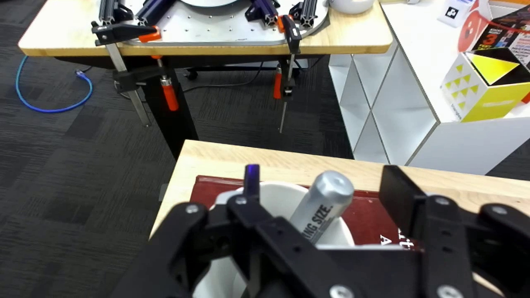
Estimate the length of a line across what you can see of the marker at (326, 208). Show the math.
Physical span ≈ 1.9 cm
Opposite edges: (307, 192), (338, 217)
Span in pixels = √((338 − 307)² + (217 − 192)²) = 40 px
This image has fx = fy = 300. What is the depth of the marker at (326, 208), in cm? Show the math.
Depth = focal length × physical span / span in pixels = 300 × 1.9 / 40 = 14.2 cm
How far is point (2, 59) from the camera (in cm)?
173.0
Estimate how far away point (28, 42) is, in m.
0.549
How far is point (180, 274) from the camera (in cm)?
8.9
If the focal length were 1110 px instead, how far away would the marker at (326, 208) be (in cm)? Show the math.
Depth = focal length × physical span / span in pixels = 1110 × 1.9 / 40 = 52.7 cm
